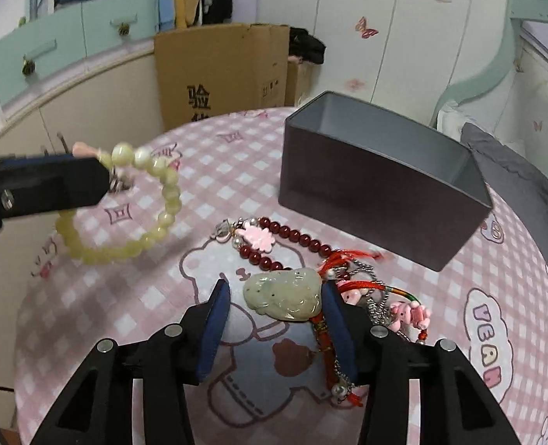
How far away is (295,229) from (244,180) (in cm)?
6.8

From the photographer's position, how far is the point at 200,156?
0.725 feet

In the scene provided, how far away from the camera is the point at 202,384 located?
95mm

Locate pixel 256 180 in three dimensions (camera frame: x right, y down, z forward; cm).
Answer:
(-1.5, -3.5, 19.9)

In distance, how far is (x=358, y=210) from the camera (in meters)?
0.15

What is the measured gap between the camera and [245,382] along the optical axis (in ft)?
0.32

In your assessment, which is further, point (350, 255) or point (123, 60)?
point (123, 60)

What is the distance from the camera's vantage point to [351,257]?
0.15 meters

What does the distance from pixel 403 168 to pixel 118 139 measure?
0.95 metres

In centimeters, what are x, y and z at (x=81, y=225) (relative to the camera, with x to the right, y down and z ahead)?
(-16.2, 0.2, 15.5)

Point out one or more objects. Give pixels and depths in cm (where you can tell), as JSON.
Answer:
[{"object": "open dark grey tin box", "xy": [384, 179], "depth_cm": 12.5}, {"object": "dark red bead bracelet", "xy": [295, 236]}, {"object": "pale jade pendant", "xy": [285, 294], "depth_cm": 12.3}]

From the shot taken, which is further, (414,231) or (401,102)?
(401,102)

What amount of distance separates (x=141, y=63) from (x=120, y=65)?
3.85 inches

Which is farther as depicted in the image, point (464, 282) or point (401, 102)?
point (401, 102)

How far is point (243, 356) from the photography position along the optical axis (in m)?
0.11

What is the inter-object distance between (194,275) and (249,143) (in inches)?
6.06

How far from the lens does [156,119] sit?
0.88 m

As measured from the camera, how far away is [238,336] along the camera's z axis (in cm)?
11.4
